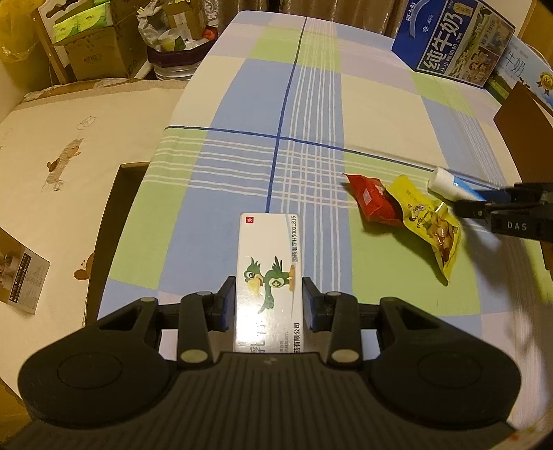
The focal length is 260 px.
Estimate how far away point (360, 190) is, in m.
0.219
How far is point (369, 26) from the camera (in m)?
1.081
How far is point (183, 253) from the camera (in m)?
0.195
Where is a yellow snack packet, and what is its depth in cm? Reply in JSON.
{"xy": [427, 217], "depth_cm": 20.9}
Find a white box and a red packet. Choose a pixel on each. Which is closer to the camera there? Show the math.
White box: at (269, 308), depth ≈ 13.5 cm
Red packet: at (379, 207), depth ≈ 19.8 cm
Compare the depths: 13.5 < 19.8
Answer: white box
